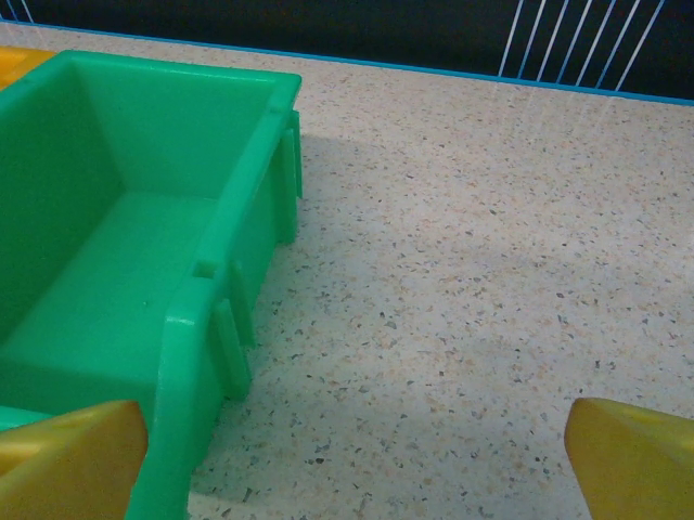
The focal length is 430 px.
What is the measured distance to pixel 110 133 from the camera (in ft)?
0.731

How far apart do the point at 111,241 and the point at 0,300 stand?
2.43 inches

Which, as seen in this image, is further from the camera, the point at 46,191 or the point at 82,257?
the point at 82,257

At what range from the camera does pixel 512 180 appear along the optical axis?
0.281m

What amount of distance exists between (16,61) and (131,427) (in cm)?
21.4

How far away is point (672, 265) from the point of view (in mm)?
234

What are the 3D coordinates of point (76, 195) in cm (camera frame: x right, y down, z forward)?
(-13.3, -3.4, 20.6)

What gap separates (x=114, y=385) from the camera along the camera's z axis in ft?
0.561

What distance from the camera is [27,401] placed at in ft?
0.539

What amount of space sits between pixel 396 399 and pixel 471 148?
0.659ft

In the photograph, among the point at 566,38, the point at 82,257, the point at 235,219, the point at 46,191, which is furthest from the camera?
the point at 566,38

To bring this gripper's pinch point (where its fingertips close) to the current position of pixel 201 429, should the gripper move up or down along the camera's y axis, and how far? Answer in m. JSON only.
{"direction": "down", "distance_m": 0.023}

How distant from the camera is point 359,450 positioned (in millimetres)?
162

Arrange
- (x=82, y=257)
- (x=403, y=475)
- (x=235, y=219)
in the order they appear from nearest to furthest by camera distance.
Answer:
(x=235, y=219)
(x=403, y=475)
(x=82, y=257)

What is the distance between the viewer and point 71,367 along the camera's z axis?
6.90 inches

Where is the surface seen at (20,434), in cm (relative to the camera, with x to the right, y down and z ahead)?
(-5.7, 3.0, 7.3)

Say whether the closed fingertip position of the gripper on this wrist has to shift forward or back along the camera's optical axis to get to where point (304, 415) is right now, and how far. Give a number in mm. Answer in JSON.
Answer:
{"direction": "forward", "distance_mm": 78}

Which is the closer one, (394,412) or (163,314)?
(394,412)

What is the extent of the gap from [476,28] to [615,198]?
0.700 ft

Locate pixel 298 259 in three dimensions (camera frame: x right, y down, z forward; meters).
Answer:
(-0.027, -0.003, 0.227)

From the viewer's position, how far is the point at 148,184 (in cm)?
25.0

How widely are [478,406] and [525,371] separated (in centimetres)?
2.9

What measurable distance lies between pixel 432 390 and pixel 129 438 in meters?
0.124

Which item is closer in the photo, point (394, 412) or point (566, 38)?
point (394, 412)

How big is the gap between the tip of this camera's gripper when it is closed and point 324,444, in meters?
0.079

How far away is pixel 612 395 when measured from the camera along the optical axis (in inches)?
7.13

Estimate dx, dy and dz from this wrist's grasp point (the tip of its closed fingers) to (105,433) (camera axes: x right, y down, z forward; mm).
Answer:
(-47, -3, -14)
